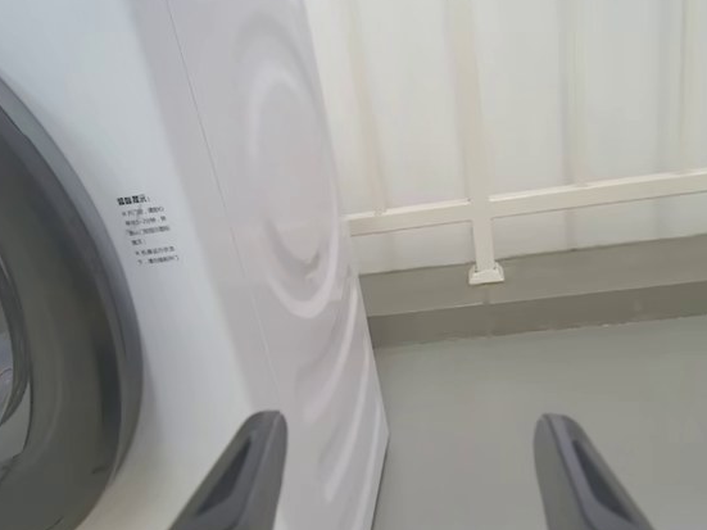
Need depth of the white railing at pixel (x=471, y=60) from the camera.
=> 1.281 m.
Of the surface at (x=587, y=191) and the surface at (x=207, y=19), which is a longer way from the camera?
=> The surface at (x=587, y=191).
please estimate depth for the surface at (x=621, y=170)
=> 1.335 m.
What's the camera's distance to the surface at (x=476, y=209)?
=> 1.353 m.
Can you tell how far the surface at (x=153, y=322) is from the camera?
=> 0.456 m.
